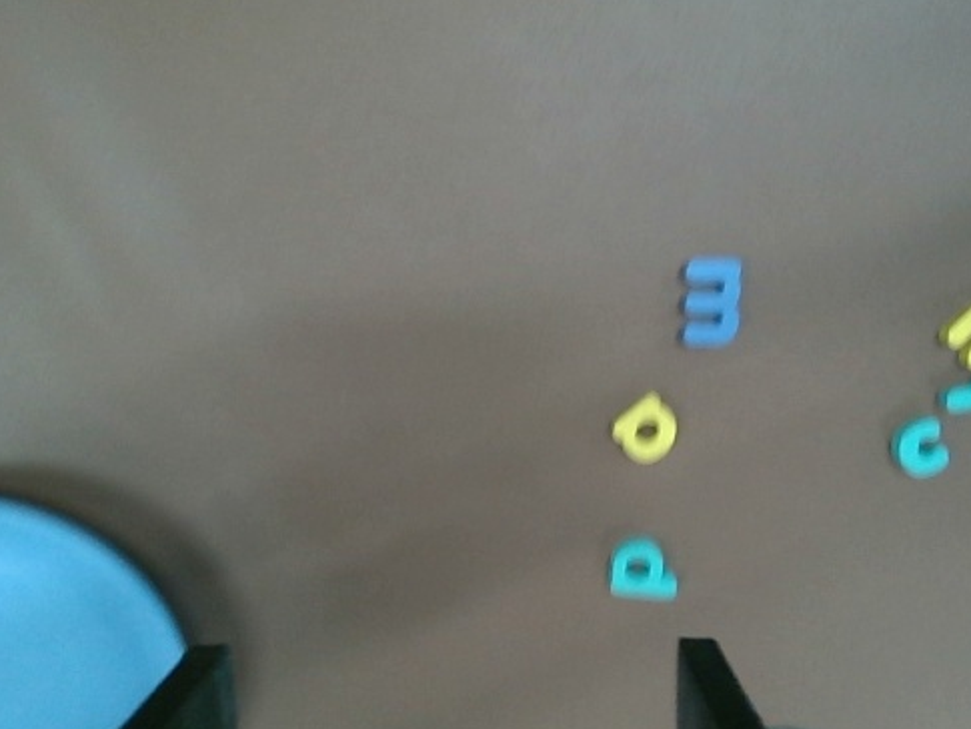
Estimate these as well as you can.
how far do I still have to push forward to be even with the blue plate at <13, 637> 18.9cm
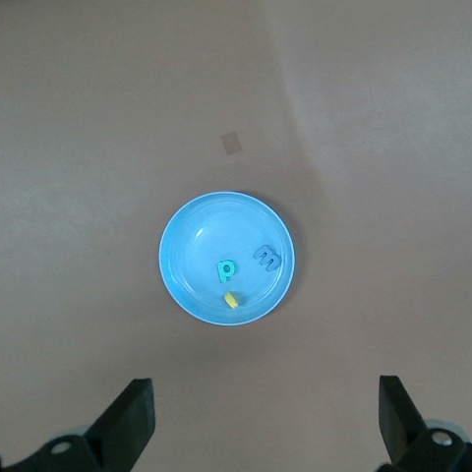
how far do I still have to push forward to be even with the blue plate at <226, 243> 41.0cm
